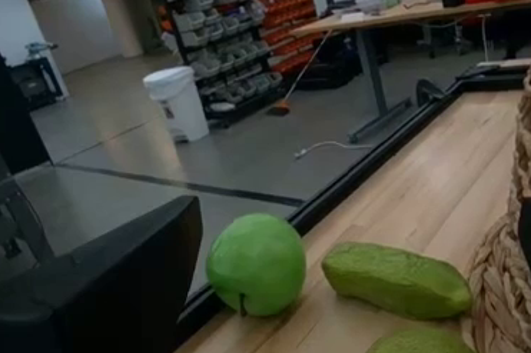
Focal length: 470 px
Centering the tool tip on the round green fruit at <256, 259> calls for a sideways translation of 6.6 cm to the left.
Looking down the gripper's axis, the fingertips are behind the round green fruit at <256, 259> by 20.8 cm.
